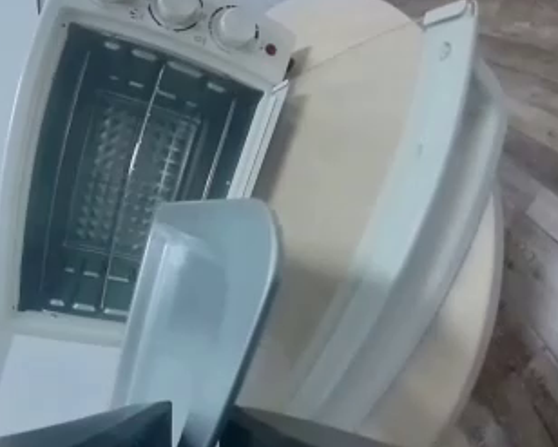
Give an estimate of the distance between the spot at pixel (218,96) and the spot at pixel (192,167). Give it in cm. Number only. 9.3
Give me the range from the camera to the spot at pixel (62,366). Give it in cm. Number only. 98.1
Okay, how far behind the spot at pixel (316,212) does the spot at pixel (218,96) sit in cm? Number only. 8.6
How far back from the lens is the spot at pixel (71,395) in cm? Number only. 89.5
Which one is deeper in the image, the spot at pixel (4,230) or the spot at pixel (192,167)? spot at pixel (192,167)
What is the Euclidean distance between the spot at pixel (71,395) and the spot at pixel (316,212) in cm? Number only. 146.7
